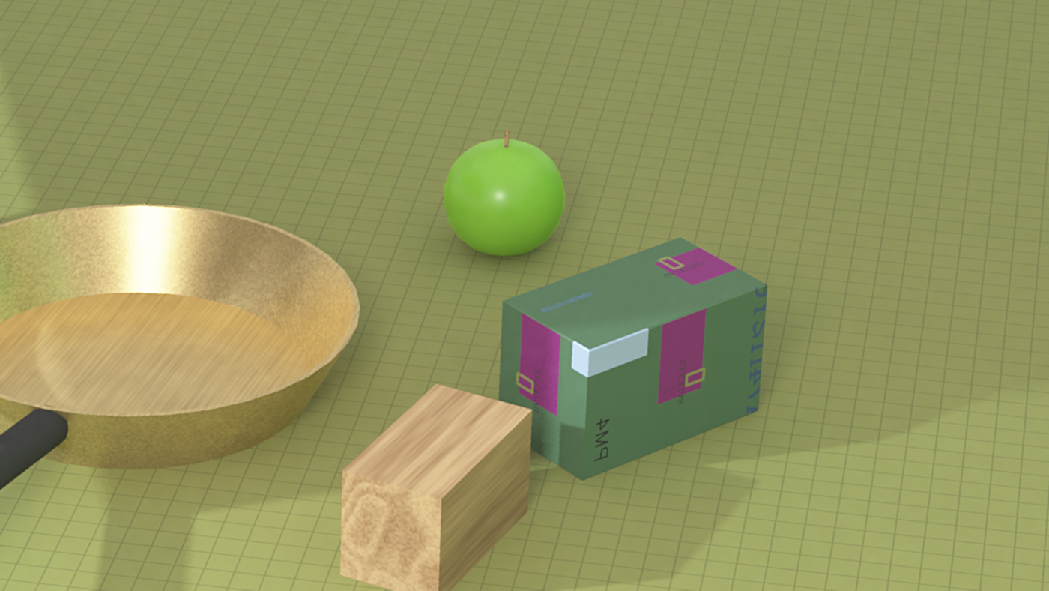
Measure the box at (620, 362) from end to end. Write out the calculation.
Real size ~ 14.4 cm
Endpoints: (507, 403), (765, 310)
Apparent size = sqrt((765 - 507)**2 + (403 - 310)**2) = 274 px
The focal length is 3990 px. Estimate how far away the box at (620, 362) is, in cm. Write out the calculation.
Distance from the camera = focal length * real size / apparent size = 3990 * 14.4 / 274 = 209.7 cm
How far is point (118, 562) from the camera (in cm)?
197.3
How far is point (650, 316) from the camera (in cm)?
205.9
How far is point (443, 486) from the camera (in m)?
1.933
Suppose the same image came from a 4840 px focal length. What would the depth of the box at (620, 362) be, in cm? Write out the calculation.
Distance from the camera = focal length * real size / apparent size = 4840 * 14.4 / 274 = 254.4 cm
